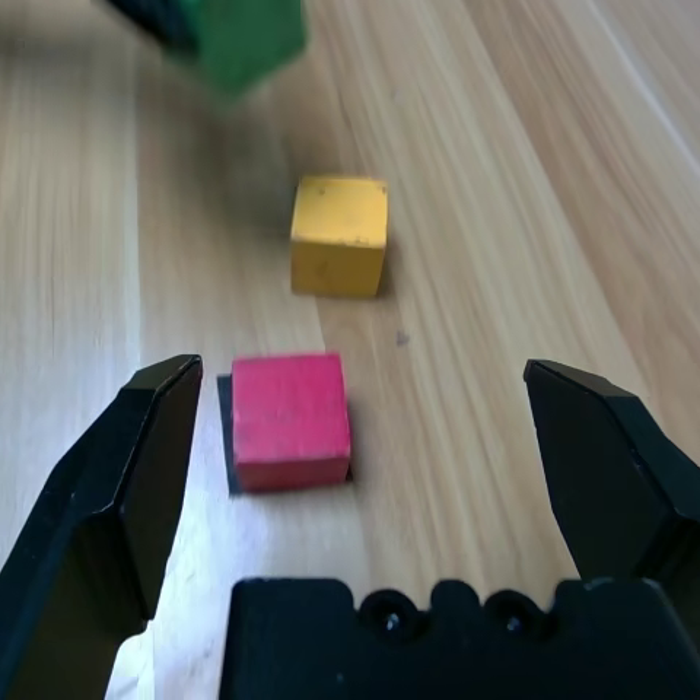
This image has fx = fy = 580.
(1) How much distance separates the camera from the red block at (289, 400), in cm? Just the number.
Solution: 20
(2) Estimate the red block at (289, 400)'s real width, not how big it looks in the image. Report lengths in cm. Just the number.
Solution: 4
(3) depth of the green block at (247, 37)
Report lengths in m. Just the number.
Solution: 0.19
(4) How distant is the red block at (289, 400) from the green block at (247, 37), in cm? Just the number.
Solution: 12
